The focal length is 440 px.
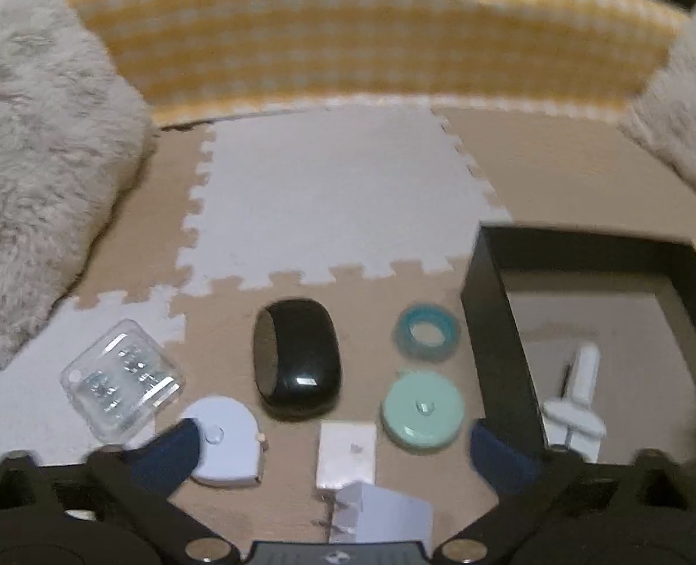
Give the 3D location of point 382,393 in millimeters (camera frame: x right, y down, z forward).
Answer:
(22, 69, 264)

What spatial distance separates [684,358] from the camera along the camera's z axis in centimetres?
27.3

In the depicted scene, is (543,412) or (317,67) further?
(317,67)

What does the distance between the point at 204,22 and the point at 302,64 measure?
5.14 inches

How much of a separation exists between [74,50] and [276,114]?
26.9 centimetres

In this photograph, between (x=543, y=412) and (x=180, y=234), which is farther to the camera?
(x=180, y=234)

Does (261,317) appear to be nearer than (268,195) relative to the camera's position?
Yes

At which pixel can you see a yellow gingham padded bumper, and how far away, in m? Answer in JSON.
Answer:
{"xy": [366, 21], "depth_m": 0.430}

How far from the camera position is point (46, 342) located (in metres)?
0.281

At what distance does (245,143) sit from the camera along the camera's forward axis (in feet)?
1.542

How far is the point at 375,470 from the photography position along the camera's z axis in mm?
211

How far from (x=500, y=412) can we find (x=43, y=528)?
8.83 inches

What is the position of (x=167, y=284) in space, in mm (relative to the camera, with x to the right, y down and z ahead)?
(-142, 0, 323)

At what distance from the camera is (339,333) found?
29.5 cm

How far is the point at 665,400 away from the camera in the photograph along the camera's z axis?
251 millimetres

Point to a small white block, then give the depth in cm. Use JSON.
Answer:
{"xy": [346, 450], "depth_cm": 21.7}

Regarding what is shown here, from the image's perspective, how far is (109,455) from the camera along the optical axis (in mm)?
86

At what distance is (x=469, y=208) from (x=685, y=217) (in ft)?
1.007

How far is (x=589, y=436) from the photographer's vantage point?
21.9cm
